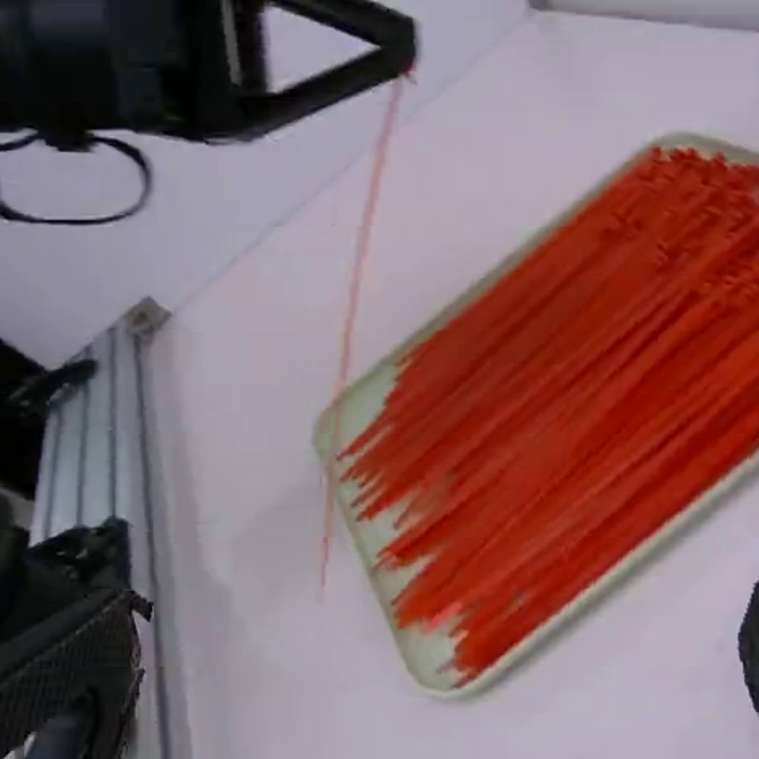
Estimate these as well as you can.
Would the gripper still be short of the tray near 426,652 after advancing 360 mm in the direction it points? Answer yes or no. no
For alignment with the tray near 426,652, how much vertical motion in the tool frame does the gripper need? That's 202 mm down, gripper frame.
